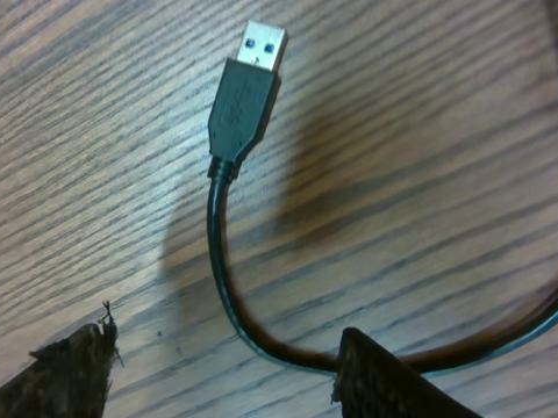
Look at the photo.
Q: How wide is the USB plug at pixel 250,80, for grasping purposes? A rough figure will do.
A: 17 mm.
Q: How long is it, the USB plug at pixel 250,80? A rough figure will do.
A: 47 mm.
